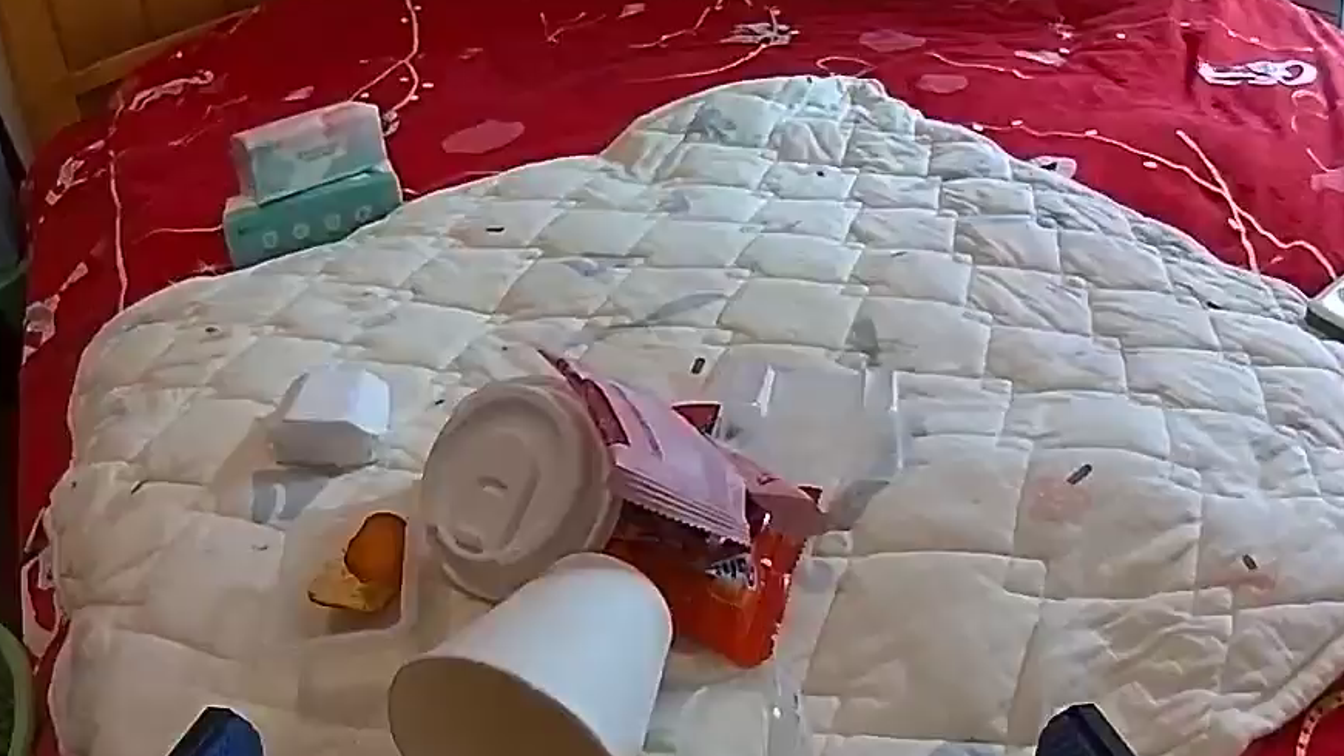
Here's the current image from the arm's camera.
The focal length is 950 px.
Not the length, the width: how wide is the small white box @ [330, 426]?

5.6cm

How far does the red bedspread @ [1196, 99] lie from the point of view of this shot?

88.4cm

What's the straight distance from the white lid @ [519, 496] over to the small white box @ [330, 426]?

13.6cm

Identify the one closer to the camera: the white lid @ [519, 496] or the white paper cup @ [528, 719].

The white paper cup

